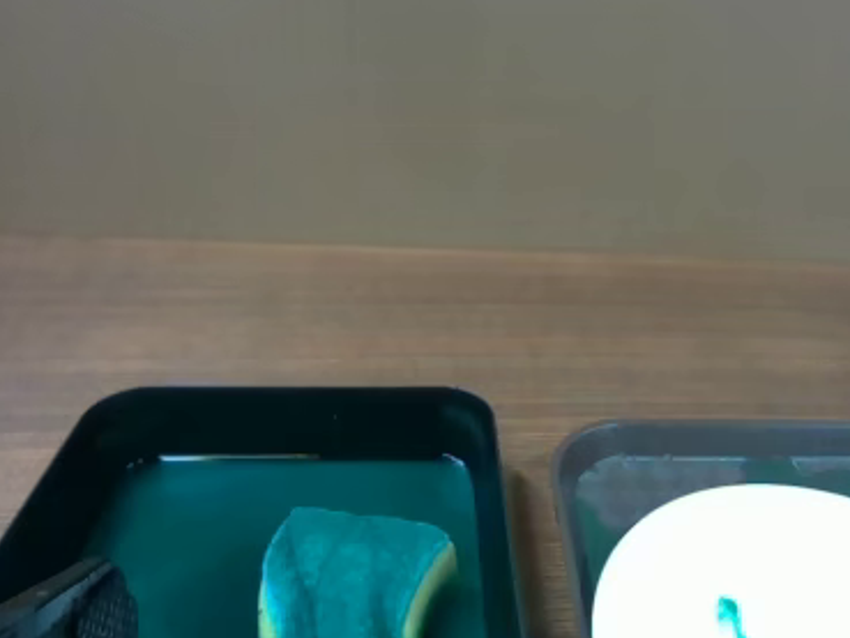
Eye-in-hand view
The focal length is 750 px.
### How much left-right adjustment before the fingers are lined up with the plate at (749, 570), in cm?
10.5 centimetres to the right

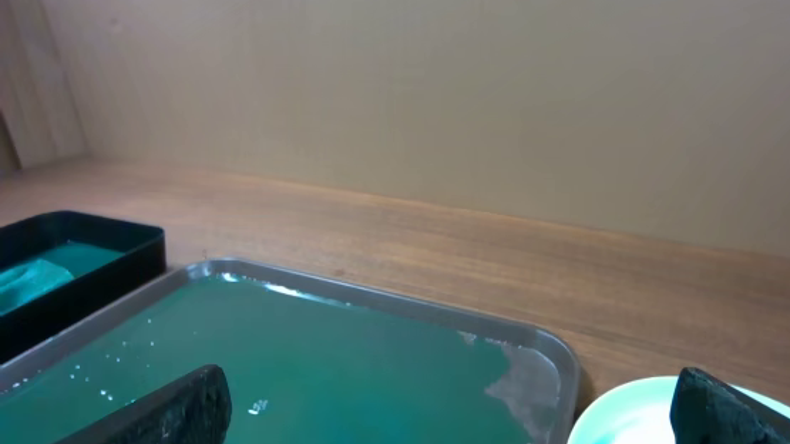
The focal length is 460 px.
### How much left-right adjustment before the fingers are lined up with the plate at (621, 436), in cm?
10.8 centimetres to the right

